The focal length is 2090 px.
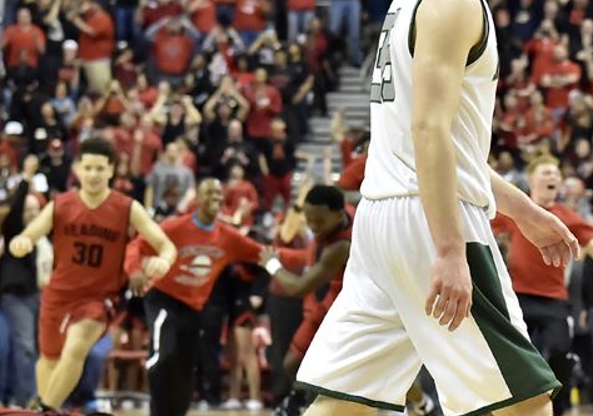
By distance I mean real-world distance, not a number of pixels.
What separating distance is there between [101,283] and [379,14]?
16640 mm

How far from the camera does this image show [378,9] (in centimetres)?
3007

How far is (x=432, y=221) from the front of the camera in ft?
20.2

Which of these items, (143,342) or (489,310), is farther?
(143,342)

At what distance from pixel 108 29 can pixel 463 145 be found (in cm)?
2145

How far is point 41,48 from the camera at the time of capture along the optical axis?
89.3 feet

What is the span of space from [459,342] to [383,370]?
1.17 feet

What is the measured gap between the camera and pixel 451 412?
20.8 feet

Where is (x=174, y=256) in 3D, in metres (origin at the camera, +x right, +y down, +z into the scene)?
(-0.75, 0.30, 12.89)

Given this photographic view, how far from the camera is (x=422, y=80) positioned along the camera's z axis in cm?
623

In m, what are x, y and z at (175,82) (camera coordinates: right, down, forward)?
(-1.61, -1.68, 27.94)

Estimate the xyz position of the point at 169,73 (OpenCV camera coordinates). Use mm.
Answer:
(-1692, -1795, 27980)

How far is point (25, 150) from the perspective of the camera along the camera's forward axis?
2512 cm

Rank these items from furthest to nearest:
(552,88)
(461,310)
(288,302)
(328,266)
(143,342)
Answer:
(552,88), (143,342), (288,302), (328,266), (461,310)

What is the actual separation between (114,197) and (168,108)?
1175cm

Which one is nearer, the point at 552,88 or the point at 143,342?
the point at 143,342

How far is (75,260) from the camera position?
558 inches

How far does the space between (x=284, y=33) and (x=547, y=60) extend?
423 cm

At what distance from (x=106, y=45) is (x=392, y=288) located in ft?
70.4

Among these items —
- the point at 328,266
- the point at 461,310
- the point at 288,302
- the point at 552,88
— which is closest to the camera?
the point at 461,310

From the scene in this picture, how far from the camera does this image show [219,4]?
28864mm

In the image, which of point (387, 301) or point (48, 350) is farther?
point (48, 350)

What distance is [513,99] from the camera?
26.6 meters
